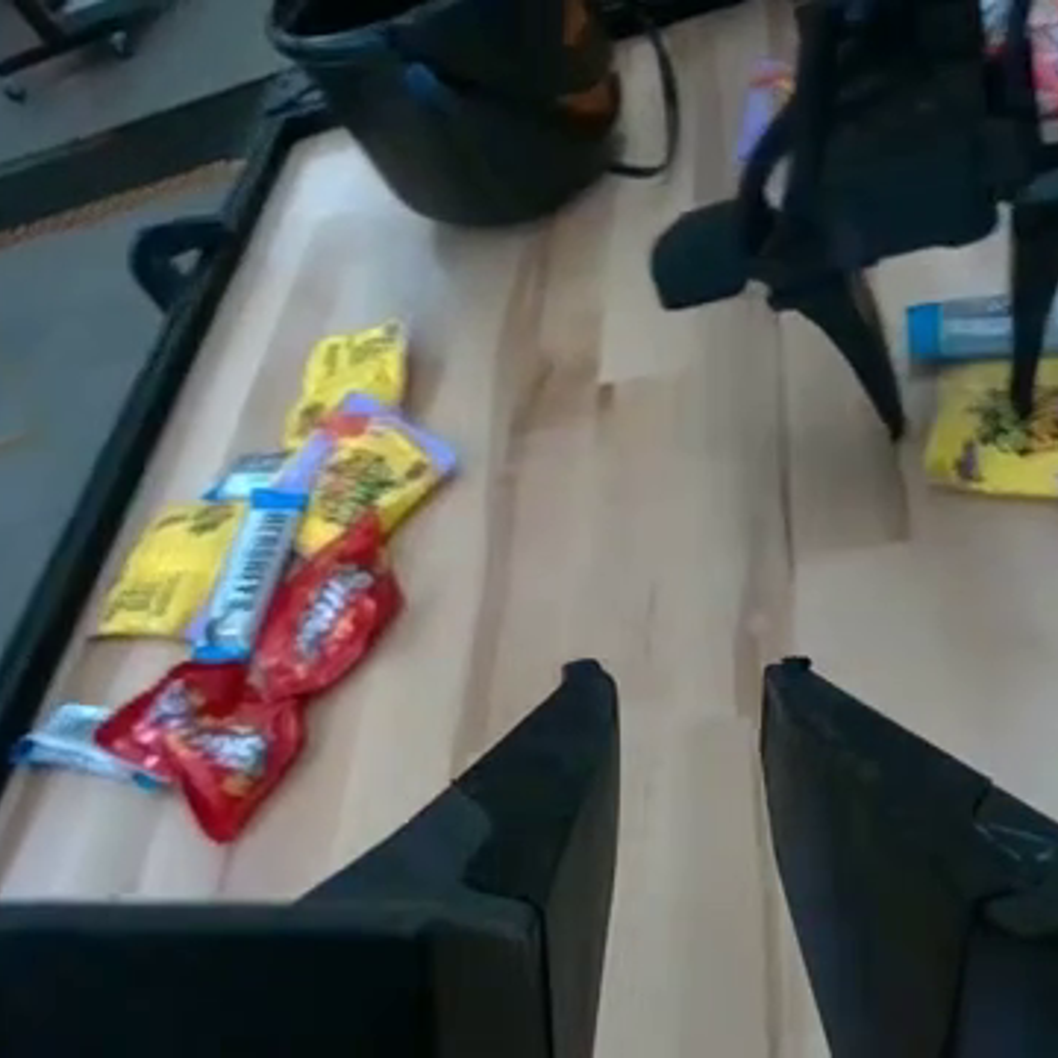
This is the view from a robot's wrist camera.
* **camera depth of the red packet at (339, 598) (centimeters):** 40.3
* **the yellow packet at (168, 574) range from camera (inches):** 18.3
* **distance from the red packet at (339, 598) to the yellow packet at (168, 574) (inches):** 4.6
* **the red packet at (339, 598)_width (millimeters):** 78
